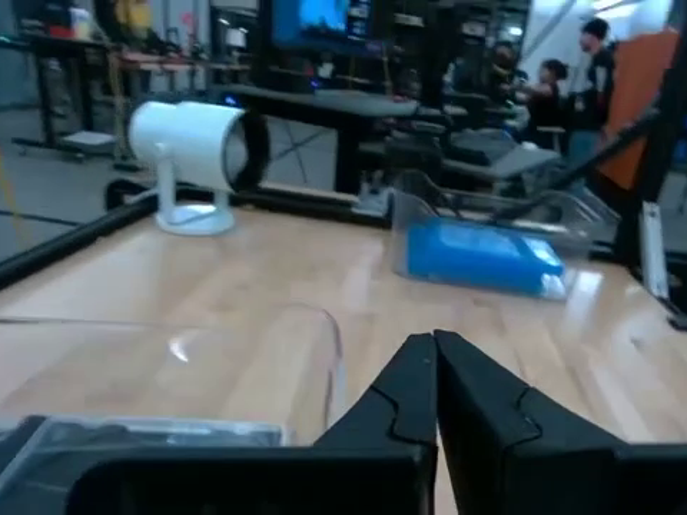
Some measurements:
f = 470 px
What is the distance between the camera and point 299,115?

125.4 centimetres.

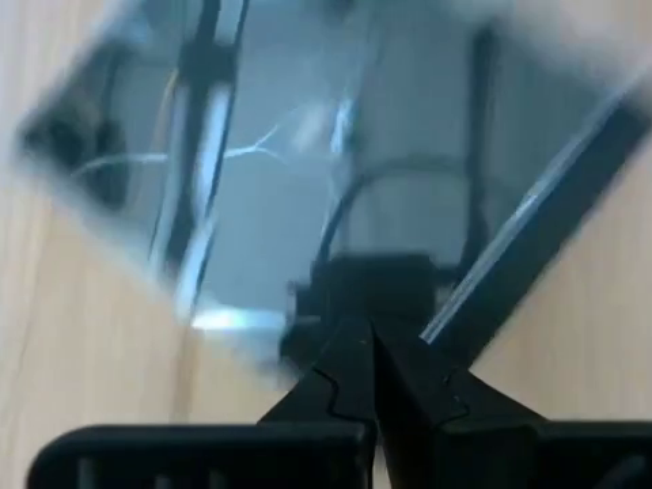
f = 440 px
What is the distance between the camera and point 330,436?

3.5 centimetres.

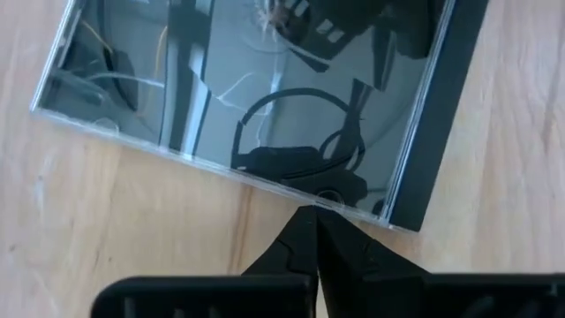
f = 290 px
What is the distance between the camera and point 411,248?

11.7 centimetres.

